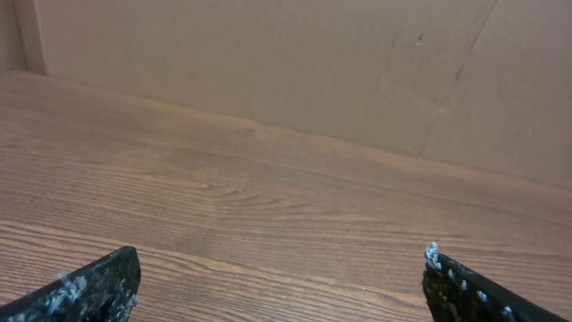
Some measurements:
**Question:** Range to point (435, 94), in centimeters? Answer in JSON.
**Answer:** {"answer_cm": 58.4}

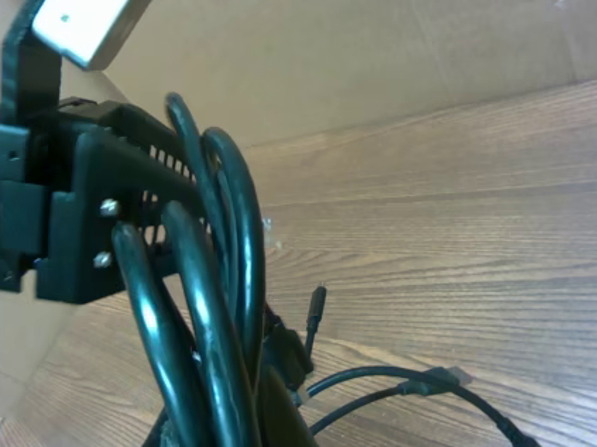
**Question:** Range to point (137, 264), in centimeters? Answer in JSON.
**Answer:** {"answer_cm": 7.3}

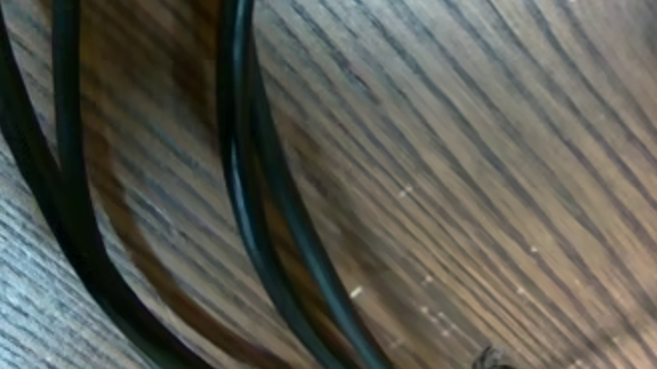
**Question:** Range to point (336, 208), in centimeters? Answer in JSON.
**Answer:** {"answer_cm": 12.4}

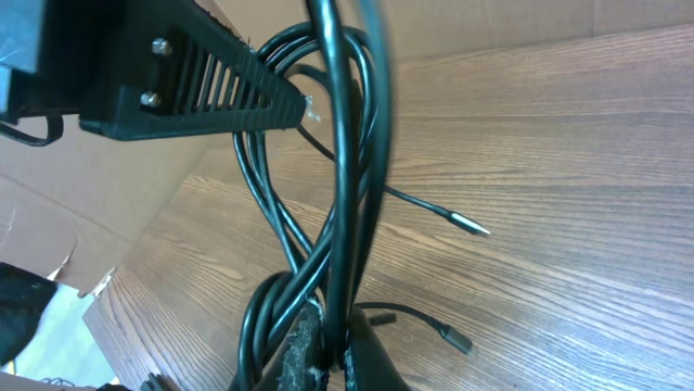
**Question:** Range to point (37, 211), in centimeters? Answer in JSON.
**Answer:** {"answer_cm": 77.1}

